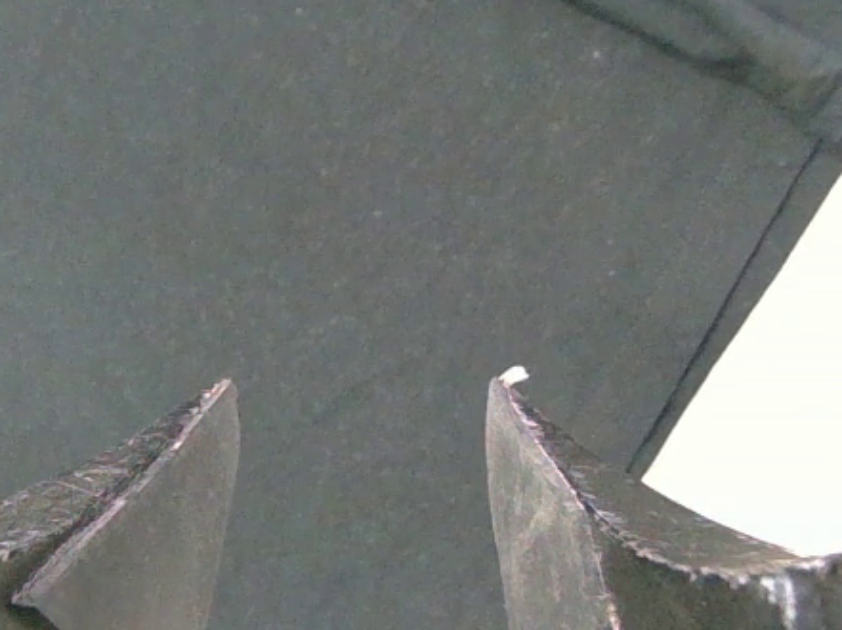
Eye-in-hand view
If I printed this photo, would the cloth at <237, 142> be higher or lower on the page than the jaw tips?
The cloth at <237, 142> is higher in the photo.

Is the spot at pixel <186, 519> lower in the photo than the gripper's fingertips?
Yes.

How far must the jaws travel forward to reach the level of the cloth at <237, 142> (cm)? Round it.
Measured along the approach axis, the fingertips are short of the cloth at <237, 142> by 16 centimeters.

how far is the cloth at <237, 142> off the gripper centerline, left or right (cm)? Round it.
Taken left-right from the claw, the cloth at <237, 142> is located 5 centimeters left.

